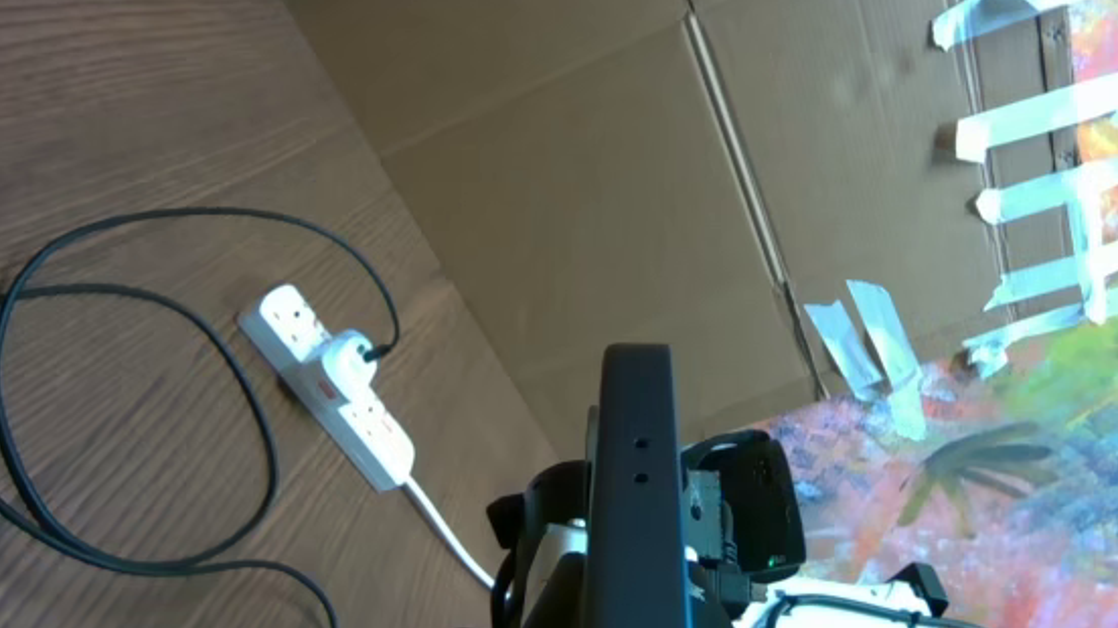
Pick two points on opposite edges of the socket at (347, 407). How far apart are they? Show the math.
Physical size: about 20.7 cm
Opposite edges: (261, 299), (406, 480)
Apparent size = sqrt((406 - 261)^2 + (480 - 299)^2) = 232 px
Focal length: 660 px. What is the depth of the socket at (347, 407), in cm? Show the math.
Distance from the camera = focal length * physical size / apparent size = 660 * 20.7 / 232 = 58.9 cm
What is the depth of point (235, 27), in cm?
66.7
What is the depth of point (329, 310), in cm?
64.8
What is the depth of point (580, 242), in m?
0.920
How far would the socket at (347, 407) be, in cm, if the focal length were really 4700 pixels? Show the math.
Distance from the camera = focal length * physical size / apparent size = 4700 * 20.7 / 232 = 419.4 cm
